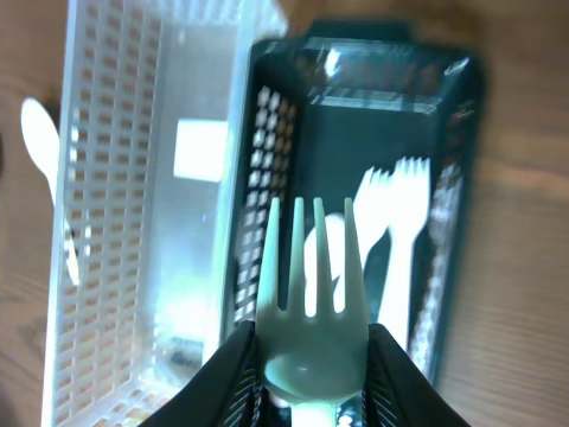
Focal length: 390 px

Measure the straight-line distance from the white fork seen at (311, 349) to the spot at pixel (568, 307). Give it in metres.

0.24m

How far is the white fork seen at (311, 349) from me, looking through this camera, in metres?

0.09m

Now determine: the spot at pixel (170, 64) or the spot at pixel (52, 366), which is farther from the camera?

the spot at pixel (170, 64)

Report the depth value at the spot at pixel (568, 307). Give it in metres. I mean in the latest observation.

0.24m

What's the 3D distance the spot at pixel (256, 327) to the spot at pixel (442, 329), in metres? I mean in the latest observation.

0.22m

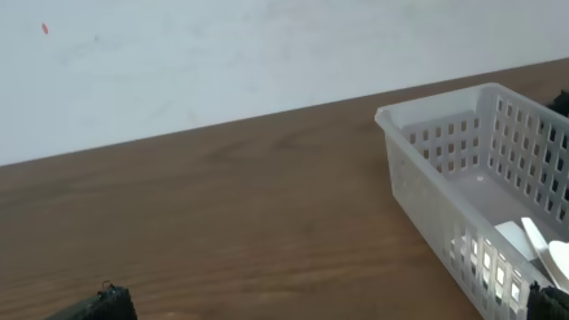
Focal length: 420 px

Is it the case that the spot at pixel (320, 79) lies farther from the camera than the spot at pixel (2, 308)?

yes

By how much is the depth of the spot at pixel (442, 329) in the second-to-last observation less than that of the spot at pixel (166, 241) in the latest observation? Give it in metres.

0.14m

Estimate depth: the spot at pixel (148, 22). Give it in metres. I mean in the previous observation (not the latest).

0.29m

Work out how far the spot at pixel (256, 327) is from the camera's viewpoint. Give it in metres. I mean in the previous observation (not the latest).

0.09m

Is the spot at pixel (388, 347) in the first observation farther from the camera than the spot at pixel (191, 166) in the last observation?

no

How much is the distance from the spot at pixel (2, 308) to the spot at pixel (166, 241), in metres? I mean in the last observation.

0.14m

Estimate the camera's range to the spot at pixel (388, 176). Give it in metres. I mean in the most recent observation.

0.44m

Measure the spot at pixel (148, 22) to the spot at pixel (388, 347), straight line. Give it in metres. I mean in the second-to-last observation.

0.30m

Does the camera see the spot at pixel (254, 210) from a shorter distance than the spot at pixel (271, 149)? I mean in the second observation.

yes

